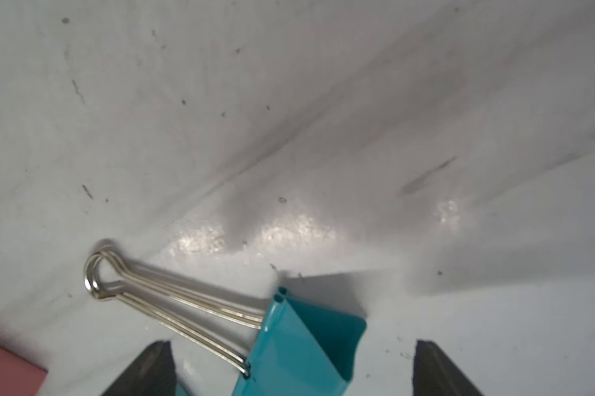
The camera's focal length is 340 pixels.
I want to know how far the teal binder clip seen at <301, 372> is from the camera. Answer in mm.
106
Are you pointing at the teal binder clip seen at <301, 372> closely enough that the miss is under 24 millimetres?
yes
